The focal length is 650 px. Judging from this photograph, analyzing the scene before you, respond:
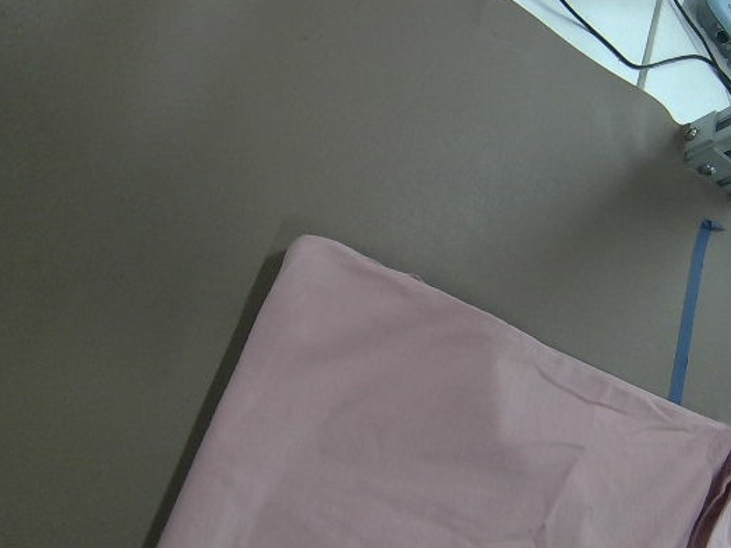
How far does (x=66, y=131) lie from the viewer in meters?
0.265

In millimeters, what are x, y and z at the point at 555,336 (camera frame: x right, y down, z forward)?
(101, 33, 341)

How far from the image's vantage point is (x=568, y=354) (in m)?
0.341

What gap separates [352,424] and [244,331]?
6.1 cm

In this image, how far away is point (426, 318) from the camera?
1.017 feet

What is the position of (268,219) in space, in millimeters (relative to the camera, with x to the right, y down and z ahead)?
(-43, -24, 291)

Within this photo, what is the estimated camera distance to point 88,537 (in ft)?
0.760

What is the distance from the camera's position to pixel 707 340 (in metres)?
0.388

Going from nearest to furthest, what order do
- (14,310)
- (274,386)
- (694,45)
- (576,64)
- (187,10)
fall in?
(14,310), (274,386), (187,10), (576,64), (694,45)

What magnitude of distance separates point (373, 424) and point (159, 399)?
3.53 inches

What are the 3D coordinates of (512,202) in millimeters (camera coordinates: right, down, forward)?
(81, -39, 353)

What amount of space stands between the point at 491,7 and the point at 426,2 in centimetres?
4.7

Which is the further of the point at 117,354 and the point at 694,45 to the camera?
the point at 694,45

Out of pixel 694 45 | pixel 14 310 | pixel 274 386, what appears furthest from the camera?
pixel 694 45

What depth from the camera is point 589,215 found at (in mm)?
375

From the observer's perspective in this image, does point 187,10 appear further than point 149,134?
Yes

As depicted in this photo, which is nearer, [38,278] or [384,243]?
[38,278]

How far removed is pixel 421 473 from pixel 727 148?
0.940 ft

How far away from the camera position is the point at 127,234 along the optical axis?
264 millimetres

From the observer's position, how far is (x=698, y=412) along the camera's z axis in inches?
14.54

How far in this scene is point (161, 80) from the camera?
0.943ft

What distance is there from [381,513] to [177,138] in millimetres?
183

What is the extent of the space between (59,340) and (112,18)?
0.142 m
